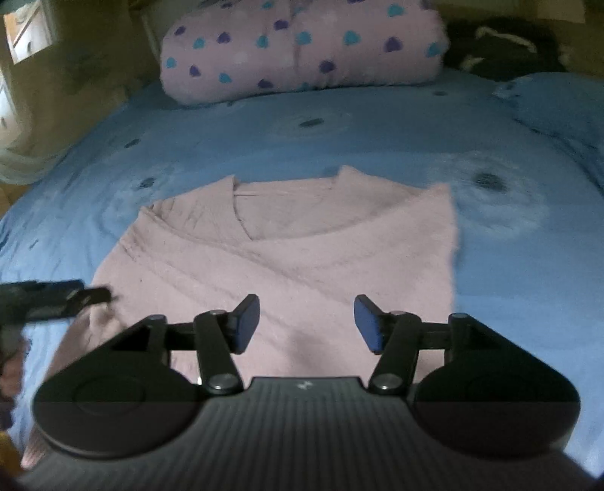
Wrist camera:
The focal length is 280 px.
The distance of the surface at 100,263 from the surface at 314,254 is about 32.9 centimeters.
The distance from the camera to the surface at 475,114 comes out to 48.2 centimeters.
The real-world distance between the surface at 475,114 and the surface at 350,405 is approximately 62.9 centimeters.
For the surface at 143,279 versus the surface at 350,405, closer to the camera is the surface at 350,405.
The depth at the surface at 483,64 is 66.4 centimeters.
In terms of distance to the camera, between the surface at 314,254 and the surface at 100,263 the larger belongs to the surface at 100,263.
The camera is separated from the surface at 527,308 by 18.5 centimeters.
